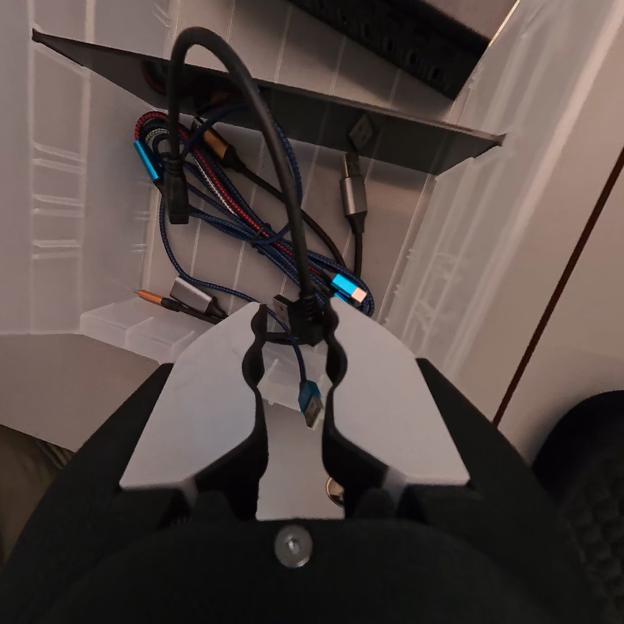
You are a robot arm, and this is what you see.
How far off is the point at (559, 278) from the dark divider @ (330, 109)?
~16.5 cm
Between the point at (165, 44) and the blue USB plug @ (312, 401), what's the distance?
I get 23.3 cm.
How far away from the viewer does the dark divider @ (330, 109) sit?
About 13.3 cm.
Seen from the camera, which is farther off, the point at (485, 35) or the point at (165, 44)?
The point at (165, 44) sits farther back.
Pick the farther one: the point at (559, 278) or the point at (544, 17).
The farther one is the point at (559, 278).
In this picture, how far from the camera is the blue USB plug @ (312, 401)?
Roughly 15.7 cm from the viewpoint.
Could you check which is nearer to the camera, the point at (471, 622) or the point at (477, 481)?
the point at (471, 622)
Estimate the distance between the camera and the point at (361, 215).
19.1 cm or so.
